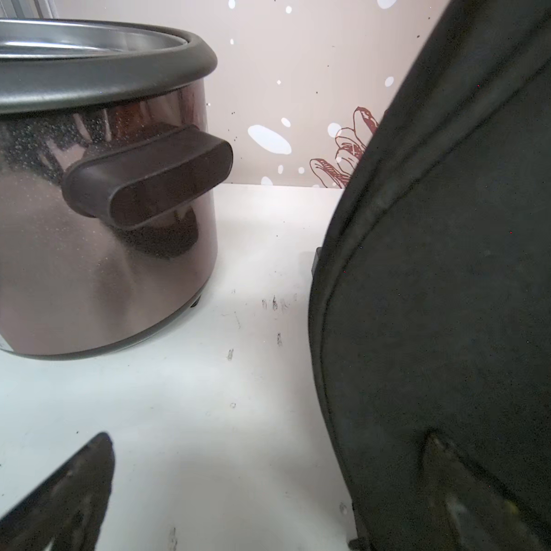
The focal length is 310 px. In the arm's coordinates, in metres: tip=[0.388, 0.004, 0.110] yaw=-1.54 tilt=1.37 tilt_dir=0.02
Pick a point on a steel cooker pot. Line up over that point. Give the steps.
Steel cooker pot: at (23, 150)
Spot straight below the gripper: (261, 540)
Offset right in the image ~ -0.098 m
Offset up in the image ~ 0.080 m
Image right, in the arm's axes = (cos(yaw), sin(yaw)) = (cos(-1.54), sin(-1.54)) = (0.031, -1.000)
Image up, in the arm's axes = (-sin(yaw), cos(yaw)) = (1.000, 0.031)
Move = offset right * image right + offset up * image up = -0.098 * (0.031, -1.000) + 0.080 * (1.000, 0.031) = (0.077, 0.100) m
Target = tip + move = (0.388, 0.004) + (0.077, 0.100) = (0.465, 0.104) m
Distance to move = sqrt(0.077**2 + 0.100**2) = 0.126 m
Lined up before the move (within 0.02 m)? 0.126 >= 0.02, so no
